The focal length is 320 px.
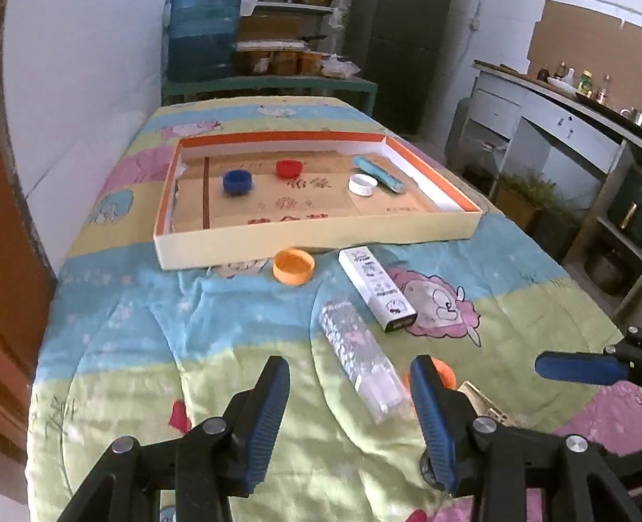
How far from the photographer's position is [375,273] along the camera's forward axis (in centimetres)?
23.4

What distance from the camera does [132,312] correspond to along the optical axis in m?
0.193

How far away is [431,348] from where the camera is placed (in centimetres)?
19.9

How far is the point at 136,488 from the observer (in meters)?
0.053

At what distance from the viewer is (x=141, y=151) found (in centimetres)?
41.9

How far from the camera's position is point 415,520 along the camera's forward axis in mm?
112

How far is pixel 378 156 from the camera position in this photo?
1.461ft

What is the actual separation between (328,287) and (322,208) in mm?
107

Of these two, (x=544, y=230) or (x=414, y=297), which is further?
(x=544, y=230)

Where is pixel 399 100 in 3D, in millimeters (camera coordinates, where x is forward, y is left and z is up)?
(2124, -552, 1200)

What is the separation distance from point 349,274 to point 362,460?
0.450ft

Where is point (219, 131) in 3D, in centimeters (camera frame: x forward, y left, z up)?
(49.6, 17.5, 22.0)

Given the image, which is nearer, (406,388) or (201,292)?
(406,388)

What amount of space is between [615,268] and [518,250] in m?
1.082

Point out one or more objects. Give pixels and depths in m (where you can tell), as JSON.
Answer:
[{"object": "blue cap", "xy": [237, 183], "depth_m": 0.315}, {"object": "clear plastic box", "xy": [357, 360]}, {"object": "cartoon-print quilt", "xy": [230, 334], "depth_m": 0.191}, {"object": "orange cap", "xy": [444, 371]}]

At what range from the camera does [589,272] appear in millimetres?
985

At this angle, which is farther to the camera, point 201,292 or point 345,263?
point 345,263

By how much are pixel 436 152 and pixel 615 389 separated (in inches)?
90.38
